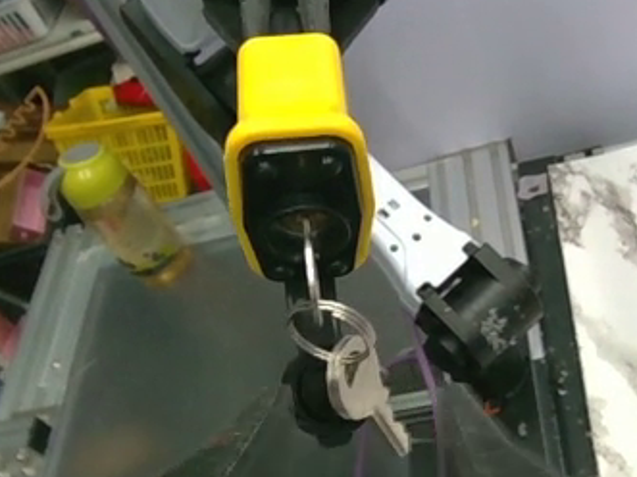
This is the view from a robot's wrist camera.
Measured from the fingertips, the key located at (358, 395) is 1 inch away.
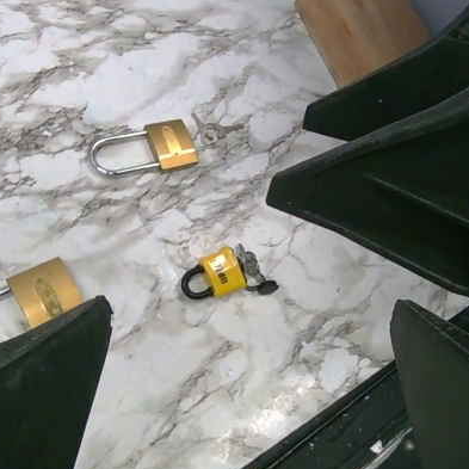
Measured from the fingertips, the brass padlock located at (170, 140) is 16 inches away.
